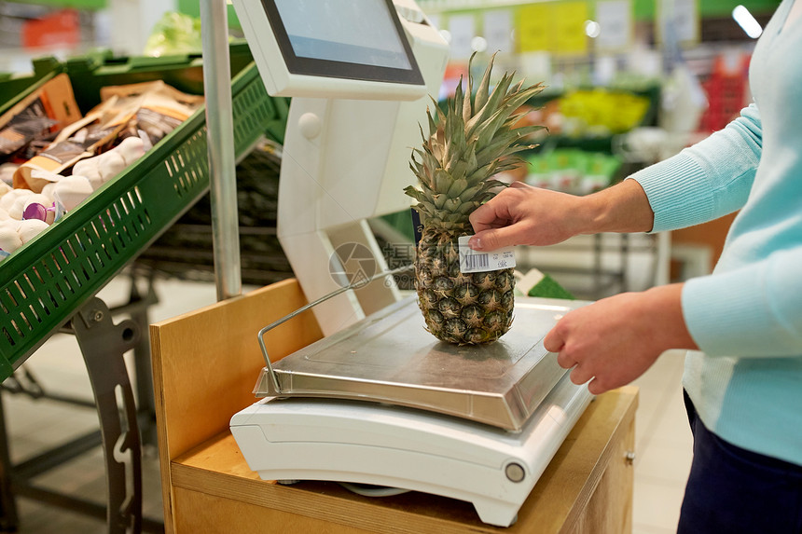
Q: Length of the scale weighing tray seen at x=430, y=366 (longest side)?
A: Approximately 32.3cm.
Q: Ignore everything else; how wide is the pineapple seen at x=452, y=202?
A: Approximately 9.6cm.
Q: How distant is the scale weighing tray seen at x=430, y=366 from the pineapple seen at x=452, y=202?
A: Approximately 18.2cm.
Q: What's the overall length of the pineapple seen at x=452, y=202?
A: Approximately 31.6cm.
